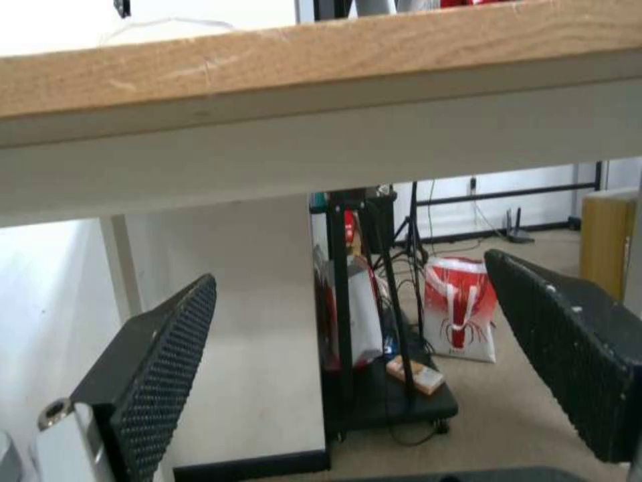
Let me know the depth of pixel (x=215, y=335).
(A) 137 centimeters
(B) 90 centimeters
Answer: B
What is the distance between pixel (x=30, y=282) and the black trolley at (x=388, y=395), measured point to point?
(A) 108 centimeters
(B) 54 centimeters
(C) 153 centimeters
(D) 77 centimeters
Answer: A
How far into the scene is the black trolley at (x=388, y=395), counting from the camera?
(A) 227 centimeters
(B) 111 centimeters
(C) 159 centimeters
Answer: B
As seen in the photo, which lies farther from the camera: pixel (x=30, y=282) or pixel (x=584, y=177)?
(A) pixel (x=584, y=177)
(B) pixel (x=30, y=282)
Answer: A
